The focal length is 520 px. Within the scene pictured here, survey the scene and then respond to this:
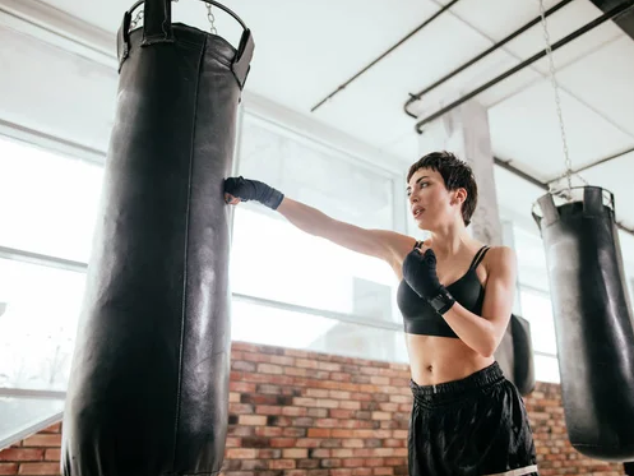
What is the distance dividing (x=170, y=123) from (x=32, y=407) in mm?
2525

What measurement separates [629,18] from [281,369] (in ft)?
11.8

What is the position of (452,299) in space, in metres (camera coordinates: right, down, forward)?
(0.42, 0.19, 1.61)

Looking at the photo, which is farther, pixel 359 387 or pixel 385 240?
pixel 359 387

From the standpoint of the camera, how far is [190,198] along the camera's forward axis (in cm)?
143

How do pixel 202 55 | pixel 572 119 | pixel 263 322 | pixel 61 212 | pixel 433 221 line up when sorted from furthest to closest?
pixel 572 119 → pixel 263 322 → pixel 61 212 → pixel 433 221 → pixel 202 55

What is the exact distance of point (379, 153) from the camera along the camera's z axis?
18.8 ft

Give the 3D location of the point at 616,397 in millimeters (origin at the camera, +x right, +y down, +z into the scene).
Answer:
(1616, 859, 2767)

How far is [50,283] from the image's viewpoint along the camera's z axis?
3438 mm

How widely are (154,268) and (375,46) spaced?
3437 millimetres

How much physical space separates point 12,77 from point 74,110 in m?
0.44

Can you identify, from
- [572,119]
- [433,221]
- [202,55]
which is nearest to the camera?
[202,55]

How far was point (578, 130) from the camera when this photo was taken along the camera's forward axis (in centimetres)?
520

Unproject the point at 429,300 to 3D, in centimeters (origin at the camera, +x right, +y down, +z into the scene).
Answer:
(35, 20, 162)

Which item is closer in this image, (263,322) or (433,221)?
(433,221)

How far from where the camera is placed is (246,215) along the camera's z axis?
4.44 meters

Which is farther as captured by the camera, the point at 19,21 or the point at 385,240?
the point at 19,21

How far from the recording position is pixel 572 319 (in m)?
3.06

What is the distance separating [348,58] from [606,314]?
2.77 m

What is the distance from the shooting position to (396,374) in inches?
196

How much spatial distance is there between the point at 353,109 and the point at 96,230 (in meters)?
3.87

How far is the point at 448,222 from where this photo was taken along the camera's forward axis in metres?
1.99

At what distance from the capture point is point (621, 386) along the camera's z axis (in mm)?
2786
